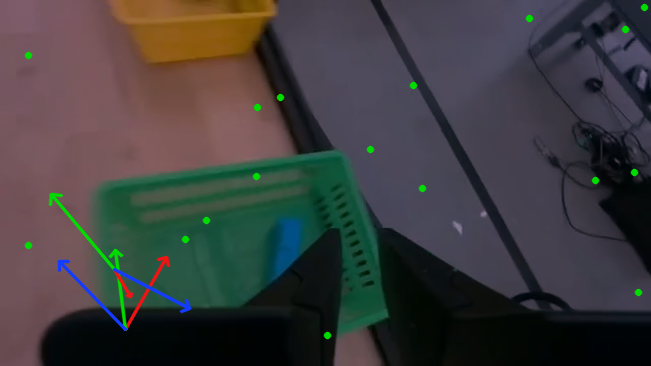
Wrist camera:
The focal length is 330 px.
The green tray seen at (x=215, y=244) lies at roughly 21.9 cm from the camera.
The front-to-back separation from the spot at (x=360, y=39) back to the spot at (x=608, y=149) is 29.8 cm.
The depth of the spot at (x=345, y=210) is 22.1 cm.
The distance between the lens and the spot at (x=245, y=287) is 21.6 cm.
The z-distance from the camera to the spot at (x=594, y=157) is 178.1 cm.
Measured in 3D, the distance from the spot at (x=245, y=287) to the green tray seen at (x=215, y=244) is 3.5 cm.
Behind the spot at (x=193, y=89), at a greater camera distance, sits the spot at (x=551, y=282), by 109.5 cm.
